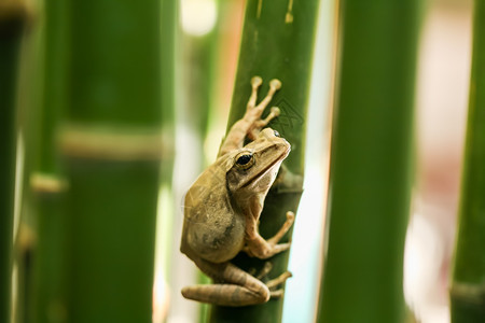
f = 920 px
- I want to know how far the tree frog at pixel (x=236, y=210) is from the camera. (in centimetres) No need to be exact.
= 33
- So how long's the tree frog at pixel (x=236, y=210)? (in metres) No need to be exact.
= 0.08
